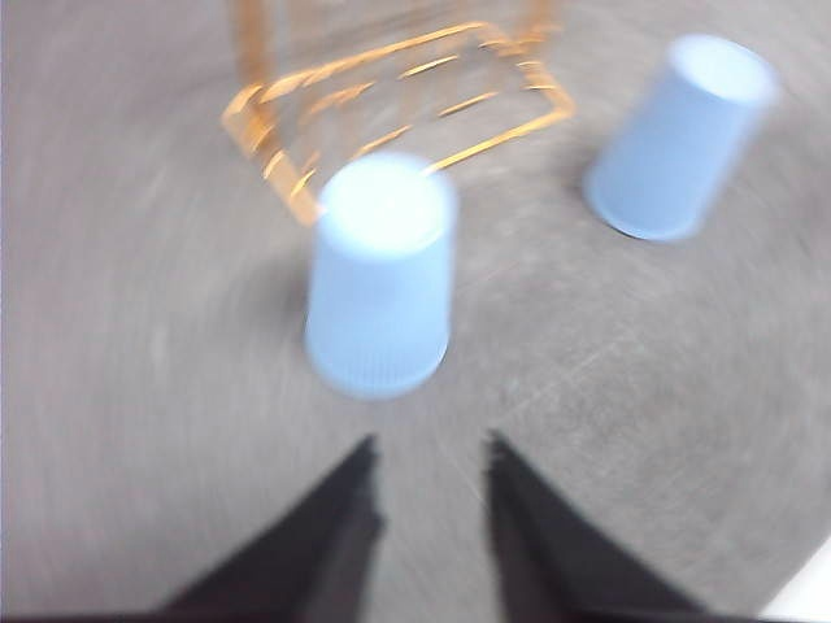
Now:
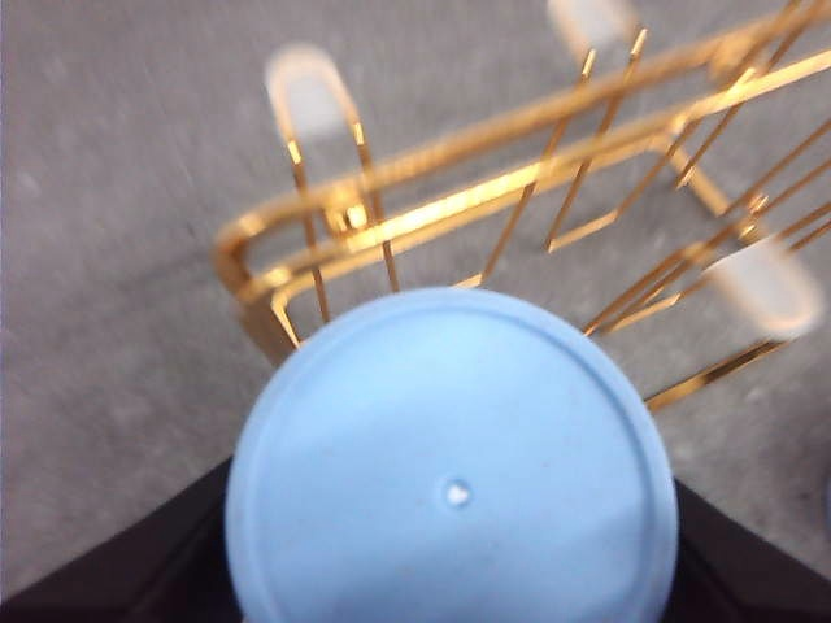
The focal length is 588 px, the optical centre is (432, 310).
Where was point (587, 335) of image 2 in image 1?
[435, 120]
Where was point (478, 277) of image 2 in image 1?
[360, 91]
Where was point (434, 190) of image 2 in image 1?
[327, 52]
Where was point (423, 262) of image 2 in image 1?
[323, 86]
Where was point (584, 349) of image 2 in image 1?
moved
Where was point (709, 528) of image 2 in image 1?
on the gripper
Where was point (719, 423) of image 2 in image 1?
[519, 156]
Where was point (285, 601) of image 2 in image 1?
moved
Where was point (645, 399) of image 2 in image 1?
[473, 147]
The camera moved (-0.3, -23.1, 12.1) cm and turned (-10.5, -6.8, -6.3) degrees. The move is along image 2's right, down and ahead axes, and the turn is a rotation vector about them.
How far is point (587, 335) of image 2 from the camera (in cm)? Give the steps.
Match in image 1: (435, 120)
Lens distortion: small
Without the rotation = (435, 120) rotated by (10.5, 6.8, 6.3) degrees = (538, -5)
Shift in y = -5 - 335 = -340 px
Pixels from centre = -5 - 310 = -315 px
Depth = (focal length * move down - pixels from centre * move ahead) / shift = (588 * (-23.1) - (-315) * 12.1) / (-340) = (-13582.8 - (-3811.5)) / (-340) = -9771.3 / (-340) = 28.7 cm
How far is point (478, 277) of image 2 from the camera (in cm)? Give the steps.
Match in image 1: (360, 91)
Lens distortion: small
Without the rotation = (360, 91) rotated by (10.5, 6.8, 6.3) degrees = (460, -44)
Shift in y = -44 - 277 = -321 px
Pixels from centre = -44 - 310 = -354 px
Depth = (focal length * move down - pixels from centre * move ahead) / shift = (588 * (-23.1) - (-354) * 12.1) / (-321) = (-13582.8 - (-4283.4)) / (-321) = -9299.4 / (-321) = 29.0 cm
